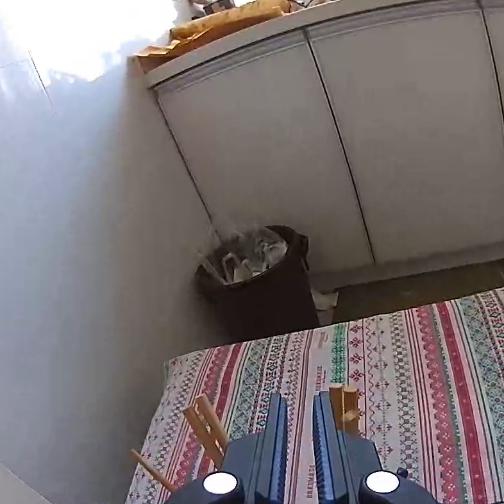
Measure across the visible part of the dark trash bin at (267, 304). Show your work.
Actual size ≈ 24.5 cm
Opposite edges: (203, 294), (307, 273)
Size in the image = √((307 - 203)² + (294 - 273)²) = 106 px
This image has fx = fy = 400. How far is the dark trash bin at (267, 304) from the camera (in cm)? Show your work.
Depth = focal length × actual size / size in the image = 400 × 24.5 / 106 = 92.5 cm
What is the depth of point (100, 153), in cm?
64.7
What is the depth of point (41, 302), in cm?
49.2
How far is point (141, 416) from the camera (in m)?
0.662
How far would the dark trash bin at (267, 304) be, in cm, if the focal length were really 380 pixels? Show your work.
Depth = focal length × actual size / size in the image = 380 × 24.5 / 106 = 87.8 cm
